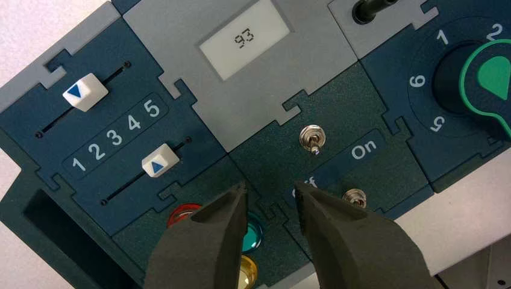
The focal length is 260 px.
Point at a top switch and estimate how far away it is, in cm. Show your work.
Pixel: (85, 93)
Endpoints: (71, 105), (99, 81)
Size in pixels = √((99 - 71)² + (105 - 81)²) = 37 px
Physical size ≈ 1.9 cm
Depth = focal length × physical size / size in pixels = 260 × 1.9 / 37 = 13.4 cm
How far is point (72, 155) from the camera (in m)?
0.158
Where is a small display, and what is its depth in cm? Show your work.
Pixel: (258, 28)
Endpoints: (232, 20), (258, 55)
Size in pixels = √((258 - 232)² + (55 - 20)²) = 44 px
Physical size ≈ 2.4 cm
Depth = focal length × physical size / size in pixels = 260 × 2.4 / 44 = 14.2 cm
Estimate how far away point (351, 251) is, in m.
0.071
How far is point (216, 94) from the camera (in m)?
0.155
